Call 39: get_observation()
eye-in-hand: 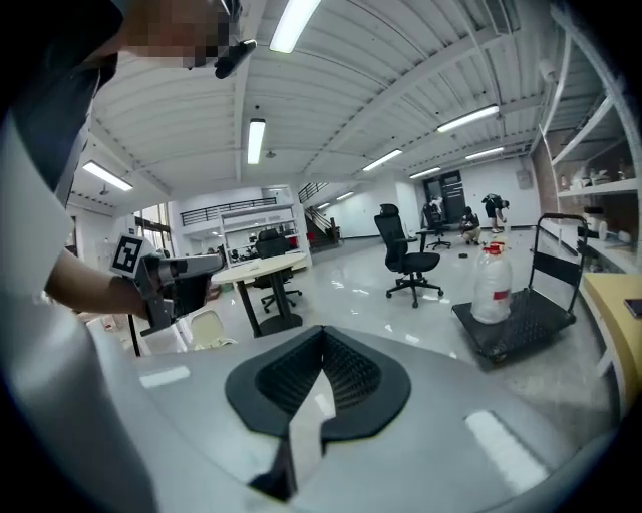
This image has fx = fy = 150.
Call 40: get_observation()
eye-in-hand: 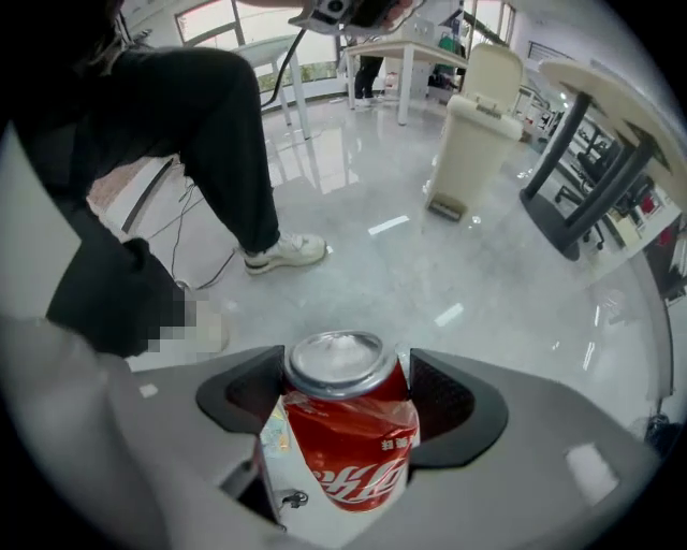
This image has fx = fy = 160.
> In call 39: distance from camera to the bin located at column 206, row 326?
0.73 m
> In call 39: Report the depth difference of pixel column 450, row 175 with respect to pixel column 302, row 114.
2.81 m
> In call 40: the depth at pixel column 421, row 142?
0.97 m
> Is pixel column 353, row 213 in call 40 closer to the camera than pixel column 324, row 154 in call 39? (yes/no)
Yes
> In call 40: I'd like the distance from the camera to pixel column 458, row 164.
0.44 m
